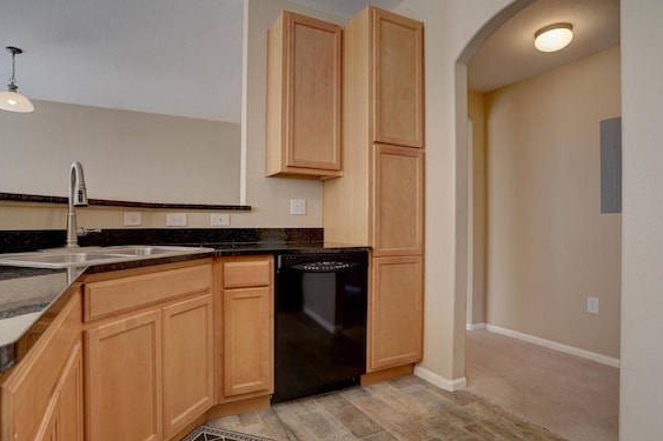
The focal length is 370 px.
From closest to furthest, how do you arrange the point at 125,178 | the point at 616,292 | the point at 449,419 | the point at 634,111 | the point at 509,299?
the point at 634,111 → the point at 449,419 → the point at 616,292 → the point at 509,299 → the point at 125,178

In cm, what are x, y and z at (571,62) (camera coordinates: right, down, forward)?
(196, -129, 316)

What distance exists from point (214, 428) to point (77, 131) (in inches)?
171

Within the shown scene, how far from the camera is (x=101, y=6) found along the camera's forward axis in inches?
102

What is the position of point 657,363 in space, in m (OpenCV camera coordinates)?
(1.18, 0.52, 1.38)

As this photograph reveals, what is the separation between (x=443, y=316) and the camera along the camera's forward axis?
2341 mm

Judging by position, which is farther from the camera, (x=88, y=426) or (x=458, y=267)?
(x=458, y=267)

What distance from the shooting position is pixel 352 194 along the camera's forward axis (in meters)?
2.44

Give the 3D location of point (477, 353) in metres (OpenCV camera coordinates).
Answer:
(1.16, 1.06, 2.97)

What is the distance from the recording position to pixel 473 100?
3779 millimetres

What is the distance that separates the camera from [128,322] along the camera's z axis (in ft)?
4.37

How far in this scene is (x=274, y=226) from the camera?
8.50ft

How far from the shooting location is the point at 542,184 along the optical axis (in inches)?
131

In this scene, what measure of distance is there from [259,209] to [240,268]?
2.38ft

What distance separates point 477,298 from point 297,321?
2358 mm

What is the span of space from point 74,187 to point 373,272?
5.43 feet

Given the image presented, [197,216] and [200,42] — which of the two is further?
[200,42]

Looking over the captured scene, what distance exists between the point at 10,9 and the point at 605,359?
5041 millimetres

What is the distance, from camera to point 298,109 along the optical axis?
7.93 ft

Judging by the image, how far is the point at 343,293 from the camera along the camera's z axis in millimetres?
2166

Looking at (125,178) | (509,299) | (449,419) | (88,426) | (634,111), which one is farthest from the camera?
(125,178)

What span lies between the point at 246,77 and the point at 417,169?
132 centimetres

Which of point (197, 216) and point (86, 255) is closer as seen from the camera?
point (86, 255)
